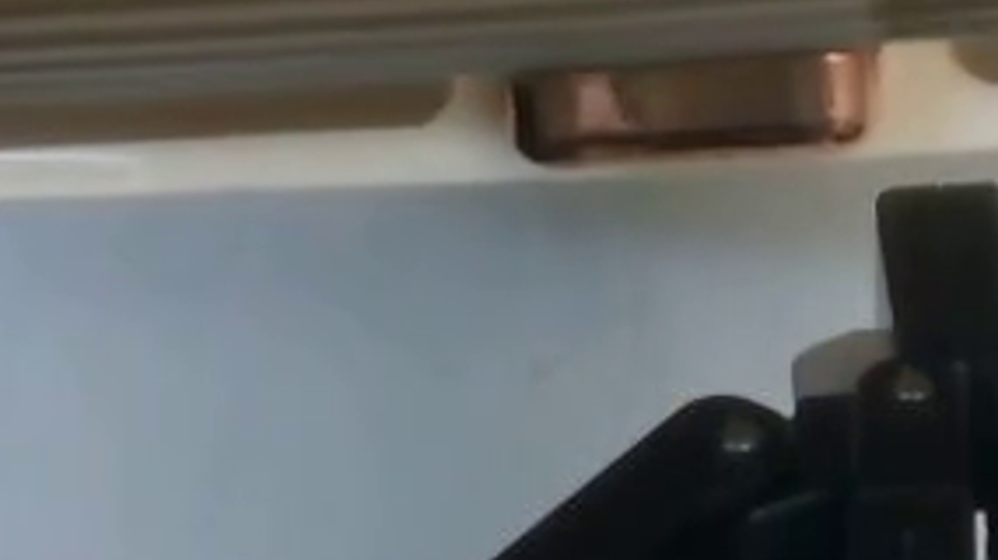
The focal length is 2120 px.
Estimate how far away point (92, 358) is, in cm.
43.6
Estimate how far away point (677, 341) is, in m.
0.41
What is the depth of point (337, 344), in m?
0.43
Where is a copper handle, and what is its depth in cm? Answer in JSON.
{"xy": [691, 103], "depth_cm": 25.3}
